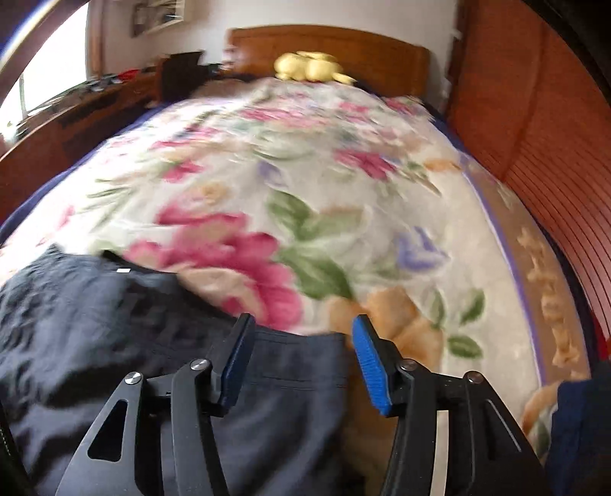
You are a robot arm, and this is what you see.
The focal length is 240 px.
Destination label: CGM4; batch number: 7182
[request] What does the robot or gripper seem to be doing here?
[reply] It seems to be handling or folding a dark piece of clothing.
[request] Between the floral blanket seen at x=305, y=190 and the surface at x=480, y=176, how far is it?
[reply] 403 mm.
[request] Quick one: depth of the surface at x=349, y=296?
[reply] 261 mm.
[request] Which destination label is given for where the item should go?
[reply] The destination label is CGM4.
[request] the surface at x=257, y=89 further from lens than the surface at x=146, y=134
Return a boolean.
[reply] True
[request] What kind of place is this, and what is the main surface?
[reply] It is a bedroom, and the main surface is a bed.
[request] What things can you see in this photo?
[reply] I can see a dark garment, a floral blanket, a yellow plush-looking object, a wooden headboard, a window and black gripper fingers.
